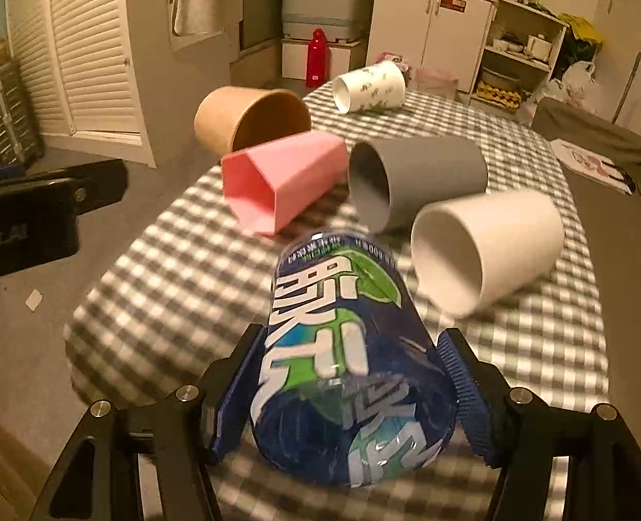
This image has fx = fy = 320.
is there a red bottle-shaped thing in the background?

Yes, near the back.

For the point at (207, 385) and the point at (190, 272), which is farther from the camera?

The point at (190, 272)

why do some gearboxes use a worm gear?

A worm gear gives a large speed reduction in a compact space and often resists being driven backwards.

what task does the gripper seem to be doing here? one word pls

Grasping

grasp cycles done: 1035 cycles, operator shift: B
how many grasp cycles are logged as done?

The log shows 1035 grasp cycles done.

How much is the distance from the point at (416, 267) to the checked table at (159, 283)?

Approx. 0.185 metres

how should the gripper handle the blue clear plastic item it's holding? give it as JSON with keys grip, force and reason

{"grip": "both jaws on opposite sides", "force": "gentle", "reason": "thin plastic can dent or slip"}

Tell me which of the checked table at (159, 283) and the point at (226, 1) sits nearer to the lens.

The checked table at (159, 283)

